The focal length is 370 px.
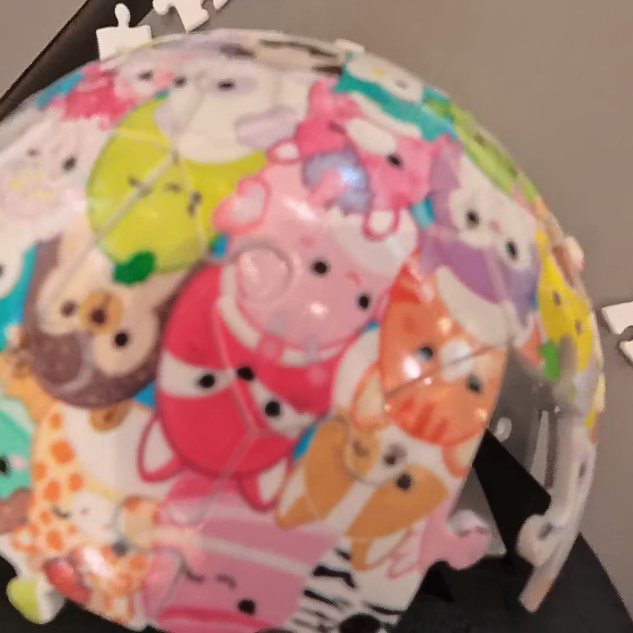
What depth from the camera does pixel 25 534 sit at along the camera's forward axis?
0.098ft

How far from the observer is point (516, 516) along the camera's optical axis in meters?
0.065

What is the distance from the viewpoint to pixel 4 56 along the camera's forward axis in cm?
17.6

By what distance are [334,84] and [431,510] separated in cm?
4.5

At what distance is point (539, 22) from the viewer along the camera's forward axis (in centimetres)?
14.0

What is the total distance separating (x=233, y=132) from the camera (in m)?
0.037

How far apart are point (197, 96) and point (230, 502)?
3.9 cm

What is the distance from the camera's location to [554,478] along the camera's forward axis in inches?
1.91

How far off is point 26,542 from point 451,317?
45mm

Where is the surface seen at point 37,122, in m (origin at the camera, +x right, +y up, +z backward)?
(-0.029, 0.020, -0.039)

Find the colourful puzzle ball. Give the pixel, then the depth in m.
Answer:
(226,349), 0.030 m

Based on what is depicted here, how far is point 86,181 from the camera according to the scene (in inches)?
1.36

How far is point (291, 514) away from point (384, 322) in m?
0.019

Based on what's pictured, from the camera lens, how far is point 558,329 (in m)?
0.044

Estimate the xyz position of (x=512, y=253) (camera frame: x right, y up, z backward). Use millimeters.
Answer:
(20, 6, -41)
